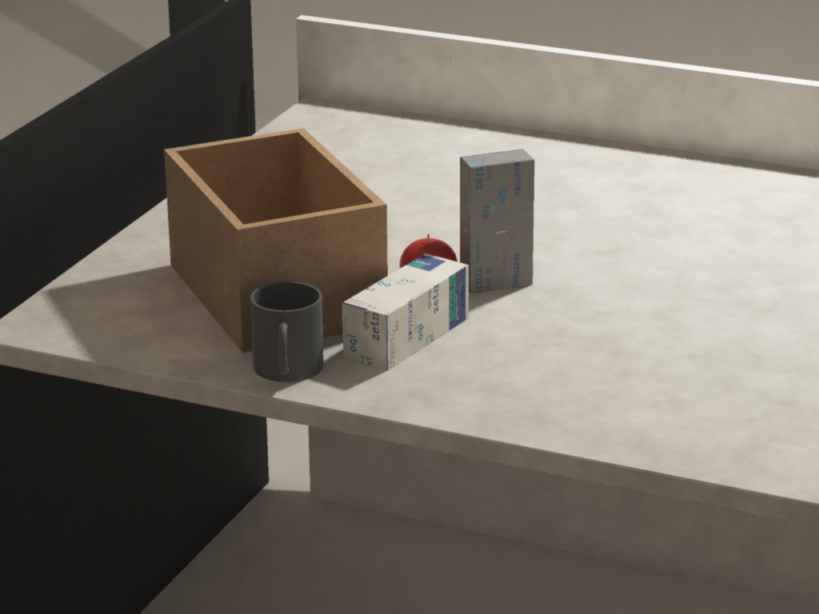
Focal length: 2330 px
Q: Tell me the distance between the camera and the box at 497,219.
A) 3.08 m
B) 1.86 m
A: A
Q: Along the viewing direction, how far away is the point at 520,374?
A) 1.41 m
B) 2.90 m
C) 0.33 m
D) 0.69 m
A: B
Q: distance from camera to the mug at 287,331?
A) 4.16 m
B) 1.96 m
C) 2.86 m
A: C
